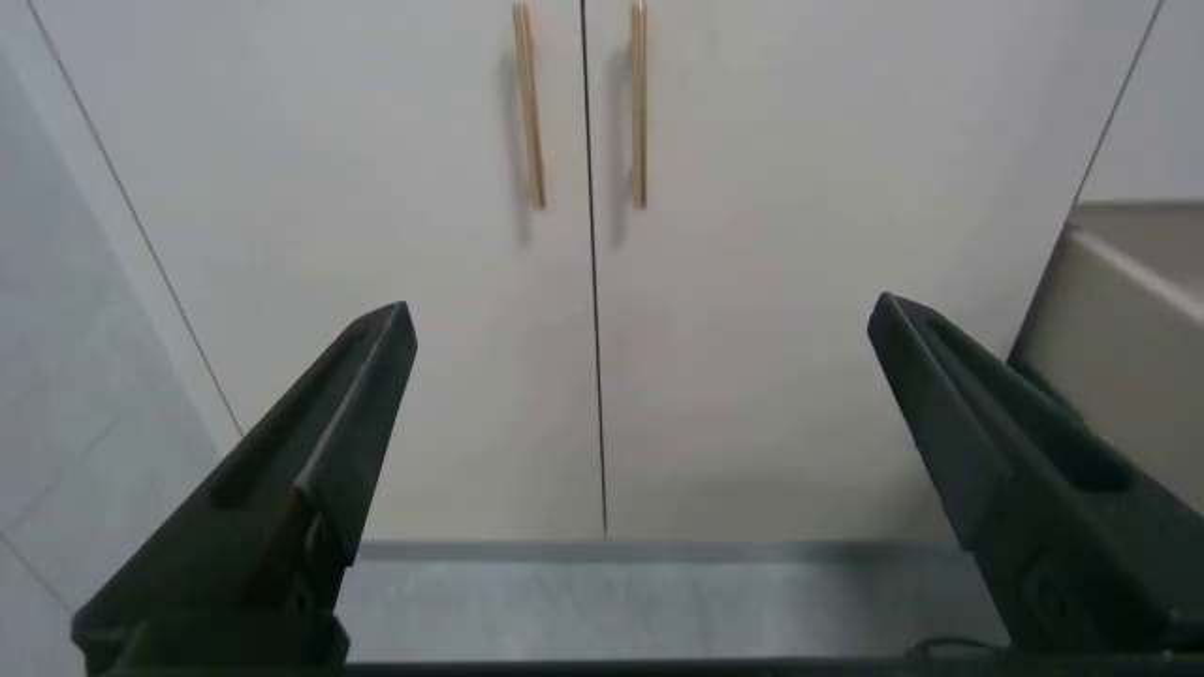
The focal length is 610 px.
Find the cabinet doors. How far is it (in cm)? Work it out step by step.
Pixel: (753, 283)
Edge pixels: (598, 266), (1042, 271)
Apparent size = √((1042 - 598)² + (271 - 266)²) = 444 px
Actual size ≈ 40.8 cm
Distance = focal length × actual size / apparent size = 610 × 40.8 / 444 = 56.1 cm
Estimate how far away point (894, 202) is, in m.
0.523
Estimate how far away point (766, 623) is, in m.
0.801
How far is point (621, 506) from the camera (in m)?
0.747
